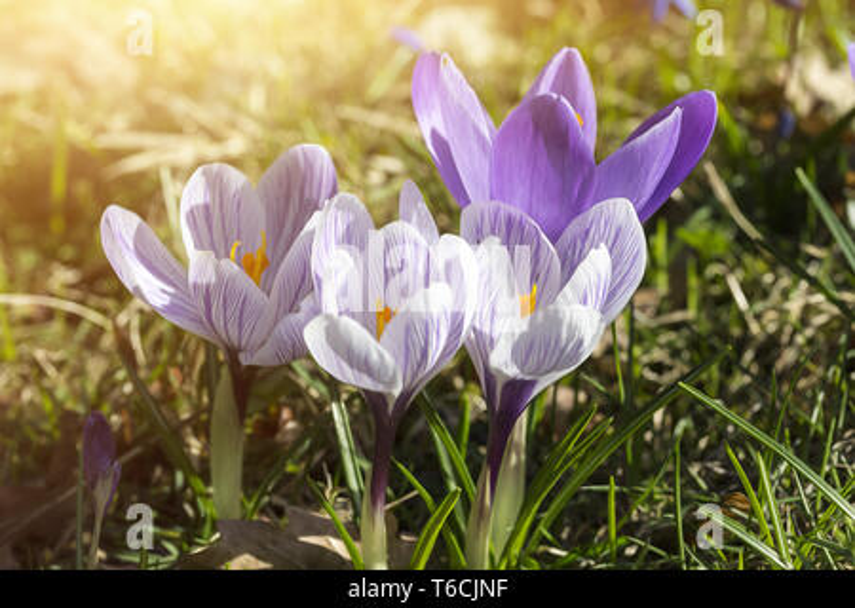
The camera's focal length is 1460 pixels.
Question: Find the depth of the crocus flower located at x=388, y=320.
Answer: 37.9 cm

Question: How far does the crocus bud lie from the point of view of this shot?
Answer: 42.2 cm

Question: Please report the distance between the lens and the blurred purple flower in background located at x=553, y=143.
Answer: 38.8 cm

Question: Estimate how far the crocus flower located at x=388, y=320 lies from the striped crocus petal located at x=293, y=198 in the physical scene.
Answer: 7.9 cm

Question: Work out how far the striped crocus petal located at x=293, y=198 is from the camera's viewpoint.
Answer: 44.1 cm

